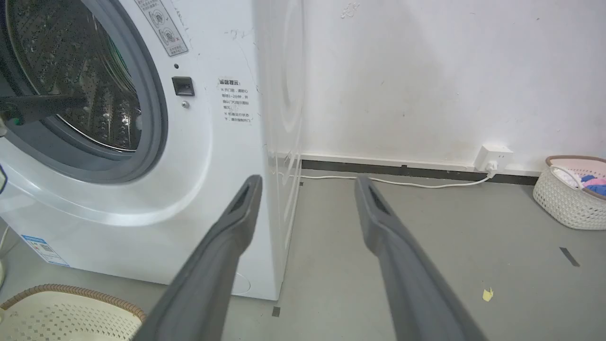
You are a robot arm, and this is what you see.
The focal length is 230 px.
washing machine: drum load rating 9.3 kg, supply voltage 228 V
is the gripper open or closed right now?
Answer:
open
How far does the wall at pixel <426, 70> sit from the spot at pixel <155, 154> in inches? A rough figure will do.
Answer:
About 29 inches
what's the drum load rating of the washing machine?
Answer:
The washing machine's drum load rating is 9.3 kg.
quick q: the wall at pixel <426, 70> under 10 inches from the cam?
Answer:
No
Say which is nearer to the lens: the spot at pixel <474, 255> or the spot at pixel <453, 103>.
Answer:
The spot at pixel <474, 255>
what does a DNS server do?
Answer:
translates domain names to IP addresses
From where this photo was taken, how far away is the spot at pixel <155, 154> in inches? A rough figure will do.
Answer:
About 13 inches
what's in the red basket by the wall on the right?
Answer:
the basket is whitish, not red; it has some cloth-like items in it
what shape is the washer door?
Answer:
round
